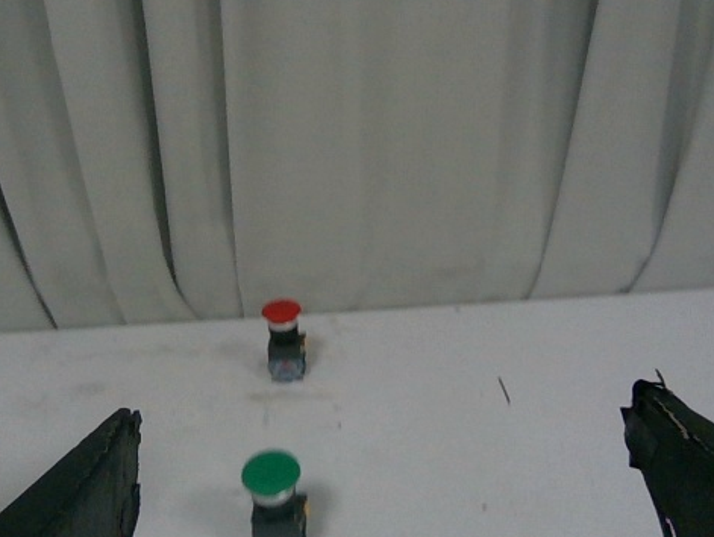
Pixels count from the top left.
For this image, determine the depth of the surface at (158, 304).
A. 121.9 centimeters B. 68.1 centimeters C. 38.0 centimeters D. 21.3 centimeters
B. 68.1 centimeters
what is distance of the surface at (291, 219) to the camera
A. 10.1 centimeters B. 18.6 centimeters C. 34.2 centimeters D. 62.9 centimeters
D. 62.9 centimeters
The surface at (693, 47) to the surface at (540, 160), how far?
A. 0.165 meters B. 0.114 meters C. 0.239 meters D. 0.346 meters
A. 0.165 meters
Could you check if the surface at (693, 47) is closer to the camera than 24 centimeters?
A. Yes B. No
B. No
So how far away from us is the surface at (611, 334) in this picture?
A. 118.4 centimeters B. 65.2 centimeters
B. 65.2 centimeters
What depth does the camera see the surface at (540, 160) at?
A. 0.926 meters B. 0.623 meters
B. 0.623 meters
